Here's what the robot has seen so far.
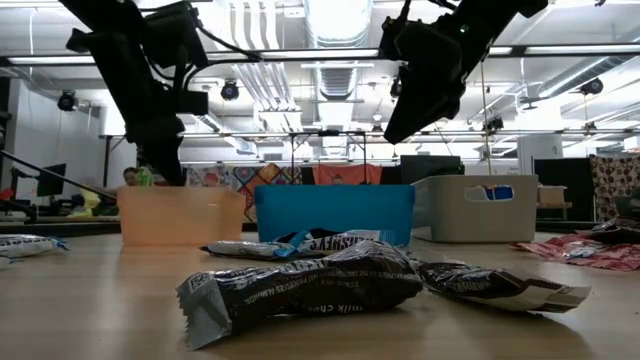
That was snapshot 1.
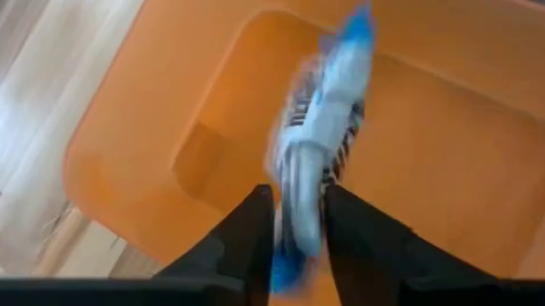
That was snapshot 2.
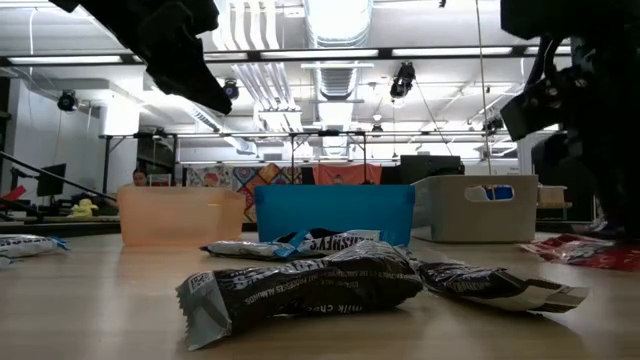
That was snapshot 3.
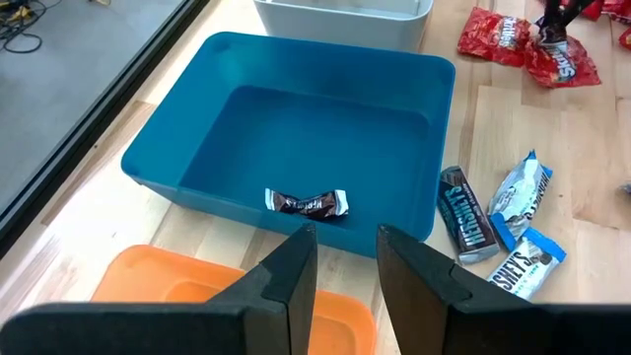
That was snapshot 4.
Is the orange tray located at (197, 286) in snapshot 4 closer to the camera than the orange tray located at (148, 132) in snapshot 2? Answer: no
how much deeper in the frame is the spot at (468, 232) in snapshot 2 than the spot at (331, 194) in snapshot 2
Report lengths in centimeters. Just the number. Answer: 7.0
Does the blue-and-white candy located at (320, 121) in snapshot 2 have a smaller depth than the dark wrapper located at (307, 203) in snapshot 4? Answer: yes
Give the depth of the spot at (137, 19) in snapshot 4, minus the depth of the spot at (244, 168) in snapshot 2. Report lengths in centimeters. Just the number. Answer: 184.6
